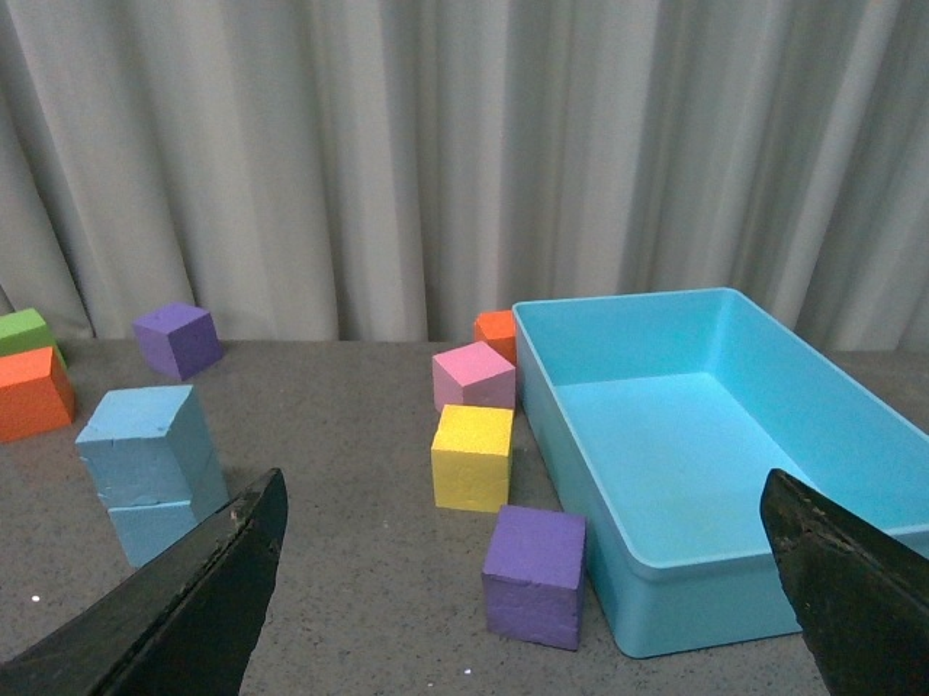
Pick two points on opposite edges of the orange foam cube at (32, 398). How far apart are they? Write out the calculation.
Real size ~ 8.3 cm
Edge pixels: (22, 352), (40, 431)
Apparent size = sqrt((40 - 22)**2 + (431 - 352)**2) = 81 px
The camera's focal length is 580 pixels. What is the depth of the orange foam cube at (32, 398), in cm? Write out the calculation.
Distance from the camera = focal length * real size / apparent size = 580 * 8.3 / 81 = 59.4 cm
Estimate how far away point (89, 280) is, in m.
0.696
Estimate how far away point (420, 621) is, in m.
0.382
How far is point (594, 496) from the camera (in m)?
0.355
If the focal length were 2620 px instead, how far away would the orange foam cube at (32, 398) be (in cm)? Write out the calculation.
Distance from the camera = focal length * real size / apparent size = 2620 * 8.3 / 81 = 268.5 cm
